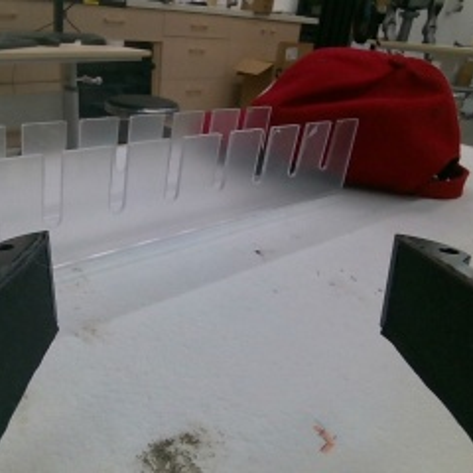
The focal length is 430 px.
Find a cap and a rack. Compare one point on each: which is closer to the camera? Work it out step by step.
Cap: pixel (369, 119), depth: about 35.4 cm
Rack: pixel (154, 172), depth: about 25.2 cm
Comparison: 25.2 < 35.4
Answer: rack
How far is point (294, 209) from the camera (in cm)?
34.1
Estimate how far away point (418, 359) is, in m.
0.091
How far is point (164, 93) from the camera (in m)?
2.854
